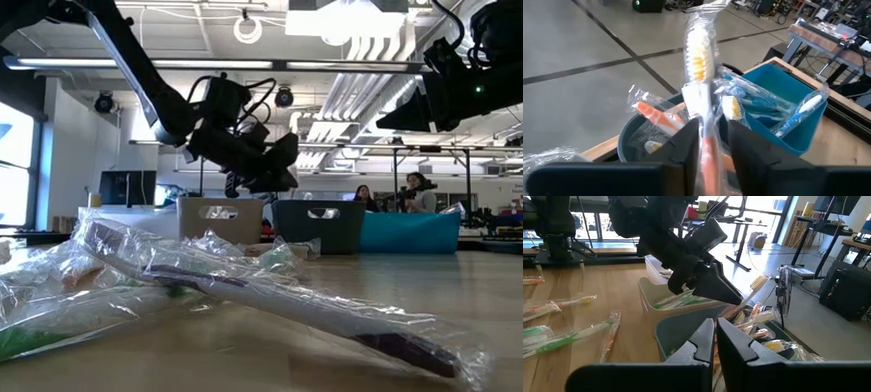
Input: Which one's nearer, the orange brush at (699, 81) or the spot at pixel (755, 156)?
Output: Going with the spot at pixel (755, 156).
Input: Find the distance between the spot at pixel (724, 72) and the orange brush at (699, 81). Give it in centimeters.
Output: Straight line: 9cm.
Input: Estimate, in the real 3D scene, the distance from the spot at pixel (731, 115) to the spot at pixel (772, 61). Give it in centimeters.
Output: Straight line: 37cm.
